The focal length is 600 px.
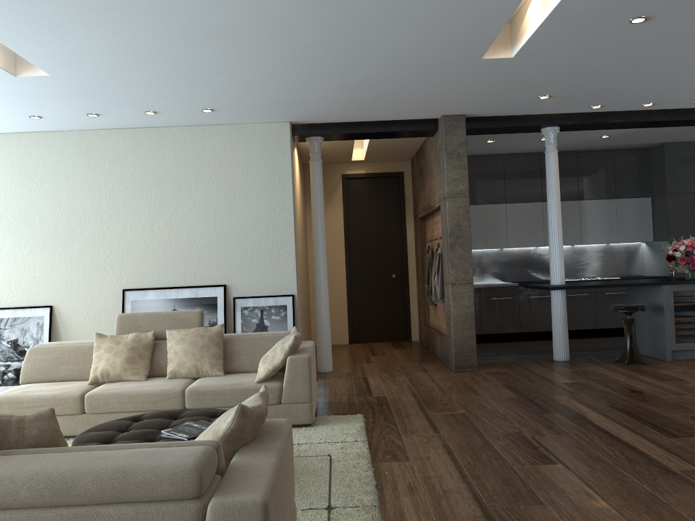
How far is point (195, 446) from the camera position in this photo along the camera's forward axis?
2013 millimetres

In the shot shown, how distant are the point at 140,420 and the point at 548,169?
5.69 m

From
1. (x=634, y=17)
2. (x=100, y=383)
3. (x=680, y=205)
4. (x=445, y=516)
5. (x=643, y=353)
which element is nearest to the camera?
(x=445, y=516)

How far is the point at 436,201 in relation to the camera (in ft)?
25.3

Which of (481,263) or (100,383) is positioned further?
(481,263)

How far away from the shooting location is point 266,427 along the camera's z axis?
263cm

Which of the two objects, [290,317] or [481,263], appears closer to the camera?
[290,317]

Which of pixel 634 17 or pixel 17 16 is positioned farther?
pixel 634 17

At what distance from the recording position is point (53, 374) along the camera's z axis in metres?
5.24

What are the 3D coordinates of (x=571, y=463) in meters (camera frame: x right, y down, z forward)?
(1.38, 1.25, 3.71)

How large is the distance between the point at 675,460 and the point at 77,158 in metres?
6.53

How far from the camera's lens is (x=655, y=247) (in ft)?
32.0

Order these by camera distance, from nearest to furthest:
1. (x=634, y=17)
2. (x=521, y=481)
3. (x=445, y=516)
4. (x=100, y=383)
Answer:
1. (x=445, y=516)
2. (x=521, y=481)
3. (x=634, y=17)
4. (x=100, y=383)

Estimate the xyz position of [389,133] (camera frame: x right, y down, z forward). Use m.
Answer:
(0.52, -1.56, 7.39)

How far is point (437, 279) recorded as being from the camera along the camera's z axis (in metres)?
7.79

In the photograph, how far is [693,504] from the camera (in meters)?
3.03

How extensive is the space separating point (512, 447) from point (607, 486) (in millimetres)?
831

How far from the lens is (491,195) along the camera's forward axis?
973 cm

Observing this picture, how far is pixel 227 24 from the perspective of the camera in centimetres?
417

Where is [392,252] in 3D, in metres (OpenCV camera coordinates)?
(0.75, -0.13, 10.01)

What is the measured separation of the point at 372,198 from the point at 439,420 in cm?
565

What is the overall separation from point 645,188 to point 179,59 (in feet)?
26.0

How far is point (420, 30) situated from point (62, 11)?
8.01 feet
